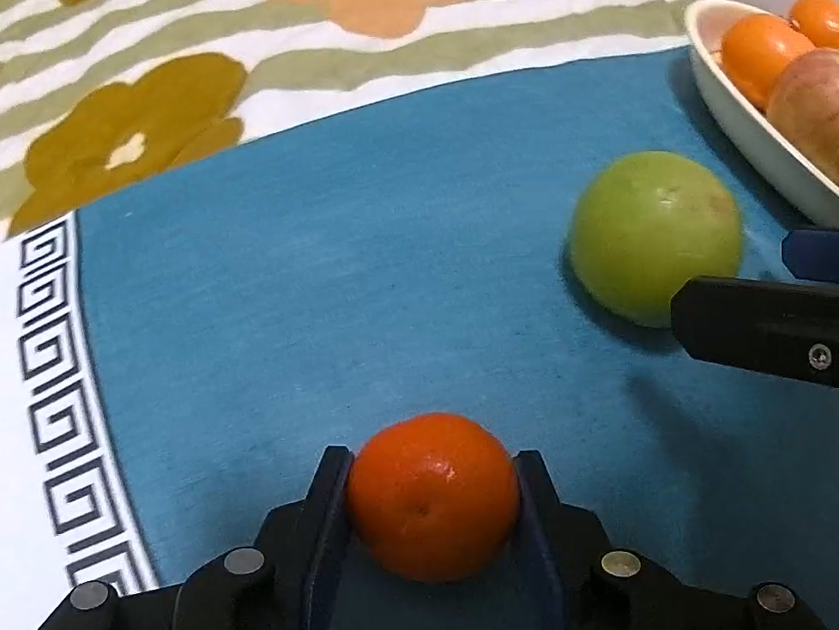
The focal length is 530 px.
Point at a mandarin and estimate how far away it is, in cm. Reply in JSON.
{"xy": [434, 495], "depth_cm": 9.6}
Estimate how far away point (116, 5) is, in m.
0.551
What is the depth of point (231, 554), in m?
0.076
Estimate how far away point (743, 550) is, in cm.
12.4
